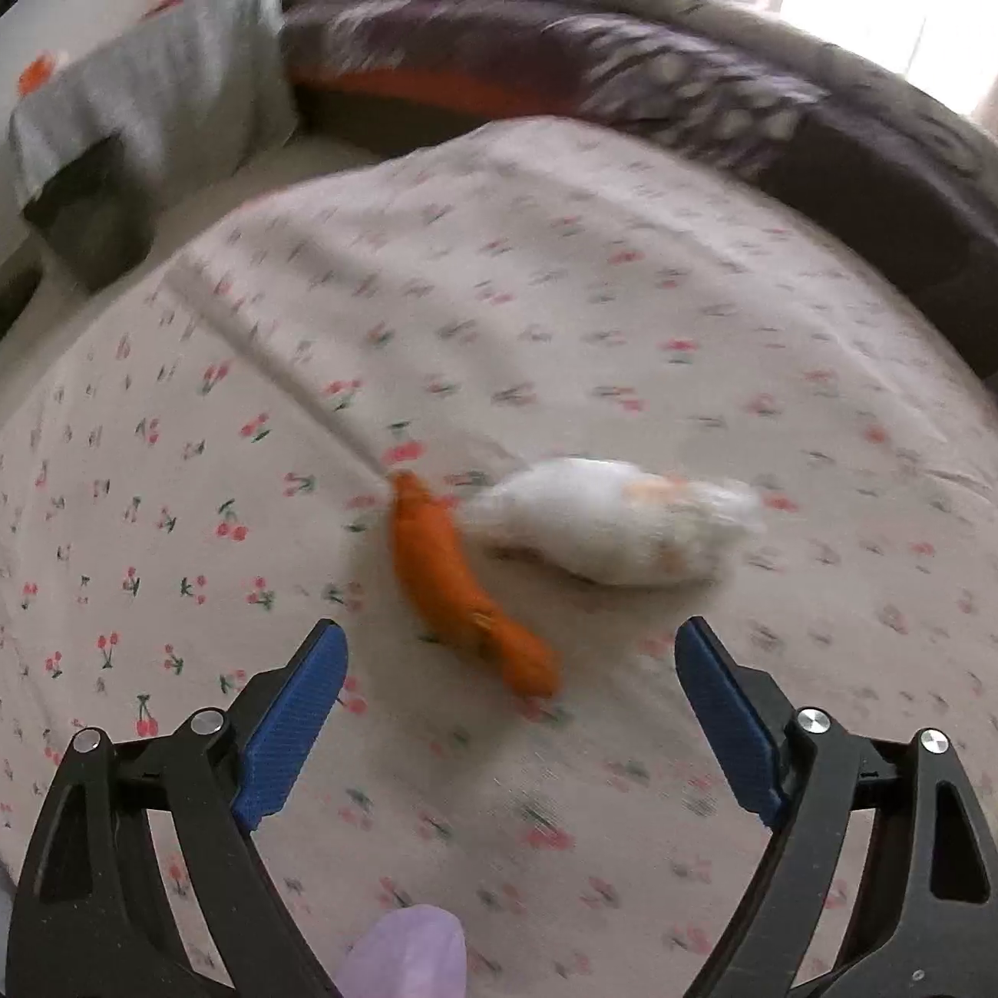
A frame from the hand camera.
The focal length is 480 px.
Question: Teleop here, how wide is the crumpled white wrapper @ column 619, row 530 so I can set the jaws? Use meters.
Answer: 0.038

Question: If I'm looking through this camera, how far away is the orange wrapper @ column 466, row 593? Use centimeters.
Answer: 13.3

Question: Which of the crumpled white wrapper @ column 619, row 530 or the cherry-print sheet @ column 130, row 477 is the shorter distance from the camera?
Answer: crumpled white wrapper

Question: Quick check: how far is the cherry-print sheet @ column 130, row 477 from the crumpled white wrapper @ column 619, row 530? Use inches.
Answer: 8.2

